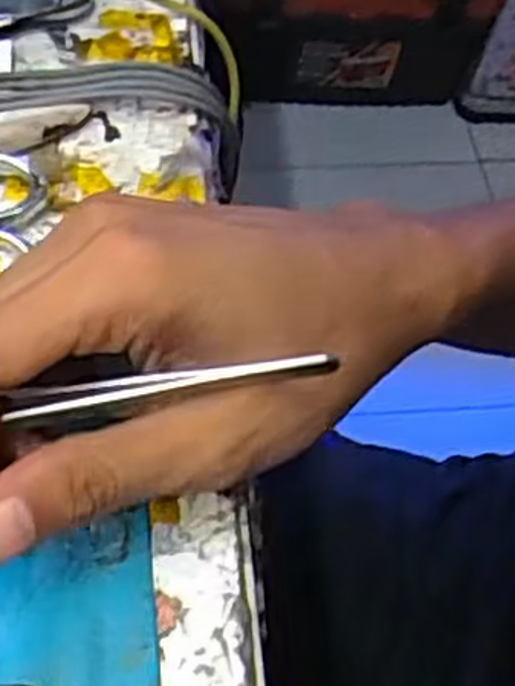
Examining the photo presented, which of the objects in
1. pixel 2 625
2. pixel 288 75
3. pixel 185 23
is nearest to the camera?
pixel 2 625

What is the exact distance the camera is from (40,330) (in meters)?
0.203

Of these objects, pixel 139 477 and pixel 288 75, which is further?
pixel 288 75

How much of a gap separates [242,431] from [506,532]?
0.350m

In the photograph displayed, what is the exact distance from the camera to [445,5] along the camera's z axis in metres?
1.301

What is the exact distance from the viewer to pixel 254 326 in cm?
22.1

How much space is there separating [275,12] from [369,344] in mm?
1138

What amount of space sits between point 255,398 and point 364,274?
1.81 inches

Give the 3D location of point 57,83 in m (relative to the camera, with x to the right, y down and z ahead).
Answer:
(-0.065, -0.084, 0.307)

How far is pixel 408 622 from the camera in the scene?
1.670ft

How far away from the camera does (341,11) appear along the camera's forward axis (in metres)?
1.302

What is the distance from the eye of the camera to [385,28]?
132.7cm

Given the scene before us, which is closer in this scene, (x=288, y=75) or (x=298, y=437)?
(x=298, y=437)

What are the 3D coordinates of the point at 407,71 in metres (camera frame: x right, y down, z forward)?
(0.217, -0.395, 1.417)

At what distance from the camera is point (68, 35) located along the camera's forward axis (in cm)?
33.6

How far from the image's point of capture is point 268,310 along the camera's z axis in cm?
22.3

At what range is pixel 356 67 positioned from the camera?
1402 mm

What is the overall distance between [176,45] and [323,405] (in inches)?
6.48

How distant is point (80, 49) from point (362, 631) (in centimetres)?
32.4

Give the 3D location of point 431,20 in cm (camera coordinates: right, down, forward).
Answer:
(23.7, -43.8, 132.2)

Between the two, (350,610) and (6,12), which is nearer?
(6,12)

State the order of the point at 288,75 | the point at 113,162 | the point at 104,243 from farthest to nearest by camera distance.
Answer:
the point at 288,75, the point at 113,162, the point at 104,243

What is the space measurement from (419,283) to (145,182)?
3.86 inches
